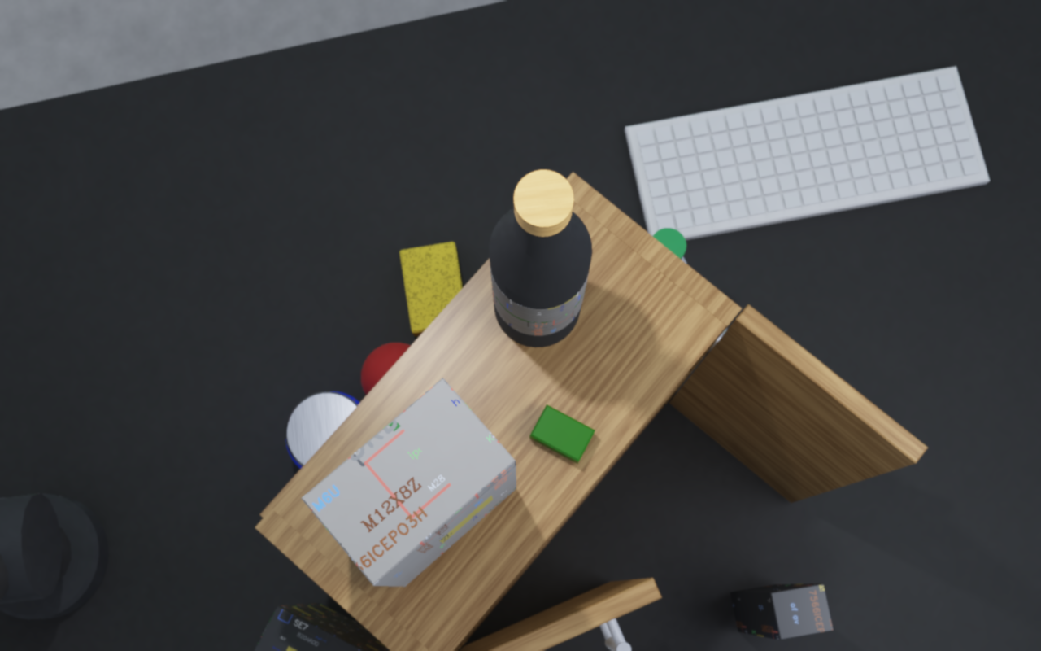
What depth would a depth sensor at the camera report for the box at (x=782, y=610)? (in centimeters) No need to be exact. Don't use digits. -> Ninety-seven centimetres
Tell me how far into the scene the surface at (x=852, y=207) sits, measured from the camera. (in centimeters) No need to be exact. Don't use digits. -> One hundred twenty-three centimetres
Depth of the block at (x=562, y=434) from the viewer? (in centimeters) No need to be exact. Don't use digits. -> Seventy-nine centimetres
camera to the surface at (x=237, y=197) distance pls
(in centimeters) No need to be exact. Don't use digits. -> One hundred twenty-four centimetres
